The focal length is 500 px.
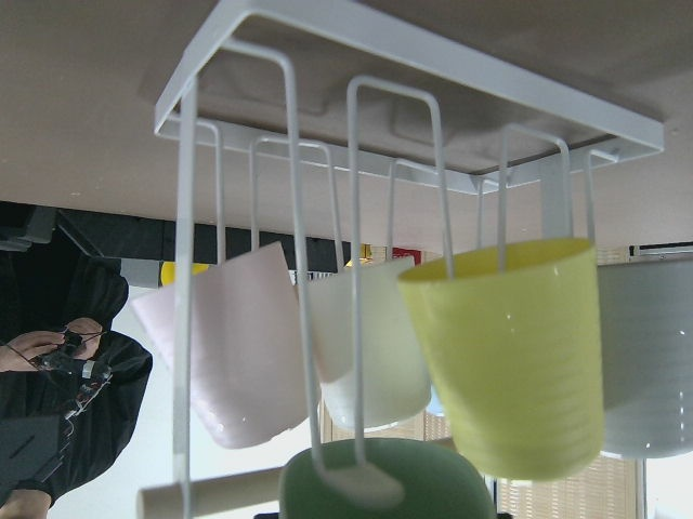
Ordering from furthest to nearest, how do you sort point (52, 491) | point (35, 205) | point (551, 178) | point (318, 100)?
1. point (52, 491)
2. point (35, 205)
3. point (551, 178)
4. point (318, 100)

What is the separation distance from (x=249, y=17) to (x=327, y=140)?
0.127 metres

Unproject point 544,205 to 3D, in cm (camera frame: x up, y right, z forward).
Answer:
(3.6, 12.5, 31.9)

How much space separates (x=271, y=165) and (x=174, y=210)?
201 millimetres

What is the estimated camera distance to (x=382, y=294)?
0.820ft

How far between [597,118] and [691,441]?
0.465 feet

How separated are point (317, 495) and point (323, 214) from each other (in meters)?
0.380

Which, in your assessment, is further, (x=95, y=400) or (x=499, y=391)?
(x=95, y=400)

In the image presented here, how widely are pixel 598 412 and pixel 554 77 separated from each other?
134 millimetres

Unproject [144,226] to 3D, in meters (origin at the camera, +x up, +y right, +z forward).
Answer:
(0.041, -0.228, 0.567)

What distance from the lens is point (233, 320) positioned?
211 millimetres

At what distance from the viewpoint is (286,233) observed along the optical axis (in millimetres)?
663

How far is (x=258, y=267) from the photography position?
21.9 centimetres

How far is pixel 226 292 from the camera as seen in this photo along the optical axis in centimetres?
21.0

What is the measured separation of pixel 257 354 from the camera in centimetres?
21.6

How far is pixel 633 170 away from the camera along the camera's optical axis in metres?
0.345

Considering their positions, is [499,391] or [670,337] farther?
[670,337]

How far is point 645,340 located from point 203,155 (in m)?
0.269

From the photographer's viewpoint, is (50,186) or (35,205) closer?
(50,186)

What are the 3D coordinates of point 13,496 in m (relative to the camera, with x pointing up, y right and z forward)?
(-0.635, -0.902, 1.350)

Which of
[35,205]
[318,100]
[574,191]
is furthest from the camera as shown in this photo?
[35,205]

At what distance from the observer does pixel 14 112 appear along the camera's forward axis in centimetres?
25.9

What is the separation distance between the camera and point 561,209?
0.307 meters
